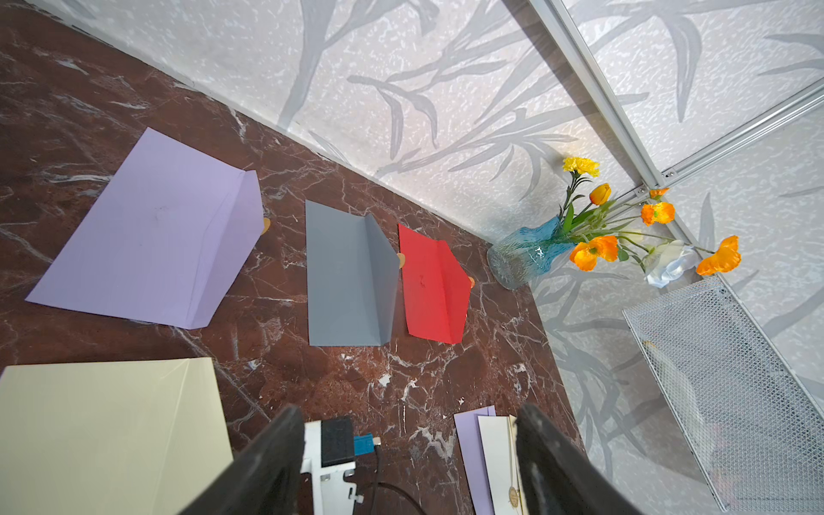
Need the purple envelope located at (x=147, y=249)'s length. Use centimeters. Use a full sentence.

Tip to tip, the purple envelope located at (x=147, y=249) measures about 21.3 centimetres.

Length of the straight line joining the cream envelope located at (x=103, y=428) and the purple envelope located at (x=147, y=249)? Use centimeters. Use a full sentence.

The cream envelope located at (x=103, y=428) and the purple envelope located at (x=147, y=249) sit about 15.3 centimetres from each other.

Estimate the camera's range to the cream envelope located at (x=103, y=428). Use centimeters. Use a full sentence.

The camera's distance to the cream envelope located at (x=103, y=428) comes out to 22.3 centimetres.

